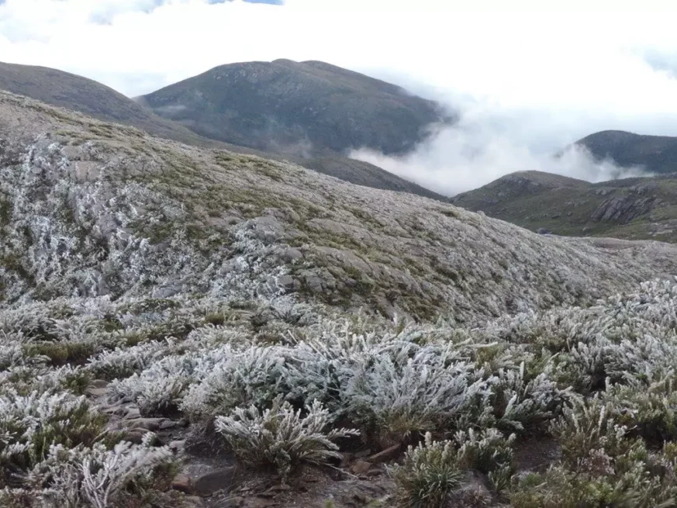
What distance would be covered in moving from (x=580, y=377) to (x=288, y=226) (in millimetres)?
14343

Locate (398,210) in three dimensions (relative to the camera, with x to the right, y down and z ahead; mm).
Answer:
(2999, -2145, 24836)

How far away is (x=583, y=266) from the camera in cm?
2509

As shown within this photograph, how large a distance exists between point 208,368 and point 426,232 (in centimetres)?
1766

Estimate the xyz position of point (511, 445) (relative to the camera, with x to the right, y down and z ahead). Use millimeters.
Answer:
(1513, 1674, 4373)

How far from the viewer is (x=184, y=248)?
1777 centimetres

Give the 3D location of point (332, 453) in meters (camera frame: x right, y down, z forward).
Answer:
(-0.05, 1.64, 4.16)

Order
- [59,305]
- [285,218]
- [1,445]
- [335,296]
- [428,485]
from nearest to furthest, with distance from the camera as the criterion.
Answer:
[428,485]
[1,445]
[59,305]
[335,296]
[285,218]

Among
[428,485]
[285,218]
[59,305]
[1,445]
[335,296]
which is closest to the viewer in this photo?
[428,485]

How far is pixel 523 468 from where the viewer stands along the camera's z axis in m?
4.23

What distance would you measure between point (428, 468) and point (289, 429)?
4.04ft

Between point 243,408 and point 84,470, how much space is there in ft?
5.03

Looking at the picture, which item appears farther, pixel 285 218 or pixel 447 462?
pixel 285 218

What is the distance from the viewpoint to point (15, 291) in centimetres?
1809

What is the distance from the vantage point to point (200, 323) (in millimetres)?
9883

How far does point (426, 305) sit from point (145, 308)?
357 inches

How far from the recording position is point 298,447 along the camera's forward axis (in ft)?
13.6

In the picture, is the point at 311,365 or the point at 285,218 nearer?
the point at 311,365

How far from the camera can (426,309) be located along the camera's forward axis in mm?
16462

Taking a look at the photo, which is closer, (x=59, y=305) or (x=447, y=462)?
(x=447, y=462)

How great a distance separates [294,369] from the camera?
536 cm

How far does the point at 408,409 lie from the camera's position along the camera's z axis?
462 cm

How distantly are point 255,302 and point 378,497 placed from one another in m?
8.54
